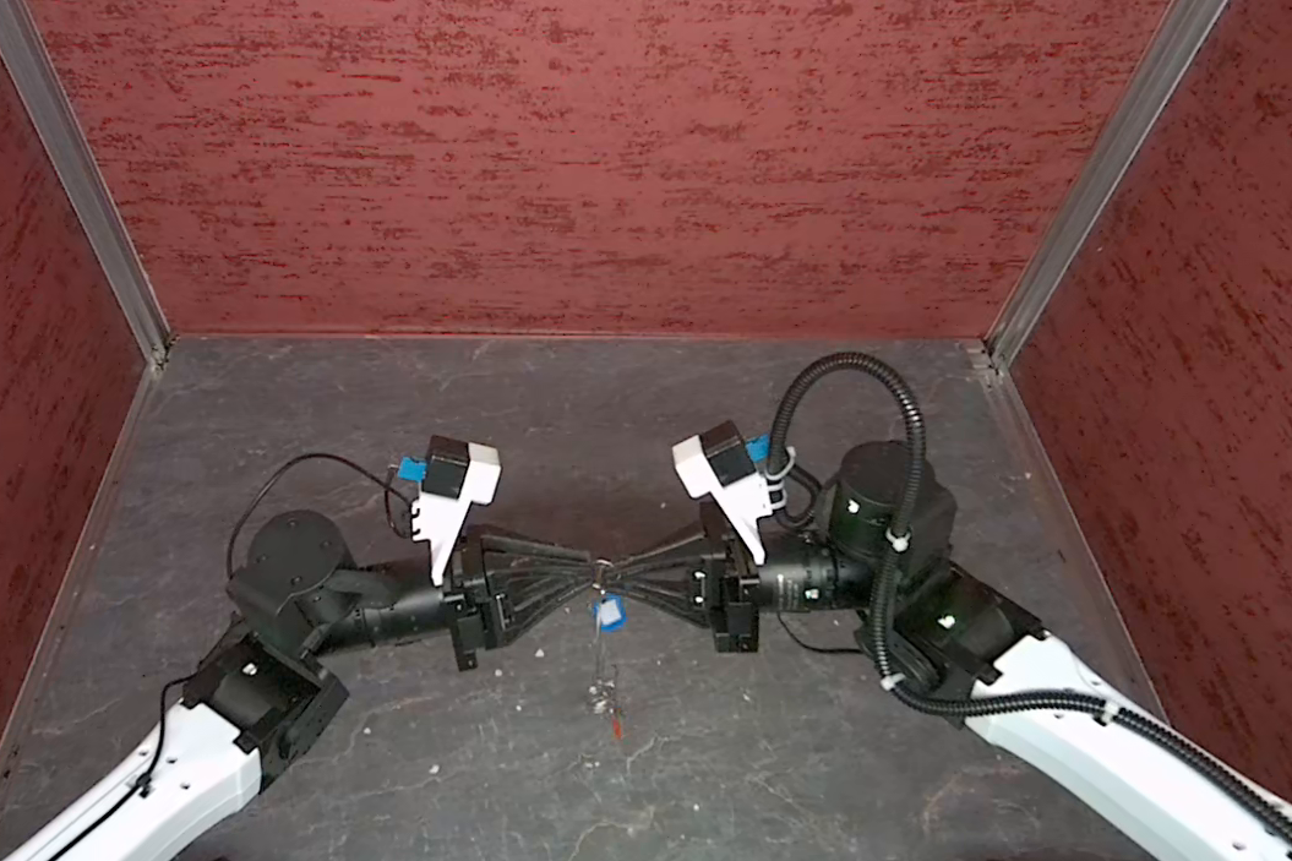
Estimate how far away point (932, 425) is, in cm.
115.9
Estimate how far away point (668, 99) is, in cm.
98.4
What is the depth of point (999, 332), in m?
1.25
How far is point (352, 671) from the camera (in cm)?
93.2
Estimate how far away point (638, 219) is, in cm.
110.6
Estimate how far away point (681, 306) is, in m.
1.23
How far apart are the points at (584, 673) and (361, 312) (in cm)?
59.6
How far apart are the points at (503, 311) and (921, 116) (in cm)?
57.0
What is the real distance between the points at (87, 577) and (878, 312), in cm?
107.5
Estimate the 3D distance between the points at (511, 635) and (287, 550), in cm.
16.6
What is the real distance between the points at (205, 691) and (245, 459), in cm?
59.2
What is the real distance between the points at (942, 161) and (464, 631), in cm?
83.9
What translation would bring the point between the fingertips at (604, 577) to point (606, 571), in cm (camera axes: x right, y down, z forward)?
0.1, -0.5, -0.6
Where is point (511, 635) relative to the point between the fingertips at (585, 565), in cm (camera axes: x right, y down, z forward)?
-5.2, 4.5, -1.8
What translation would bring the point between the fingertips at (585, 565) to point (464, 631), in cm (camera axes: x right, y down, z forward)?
-8.1, 3.5, -5.1
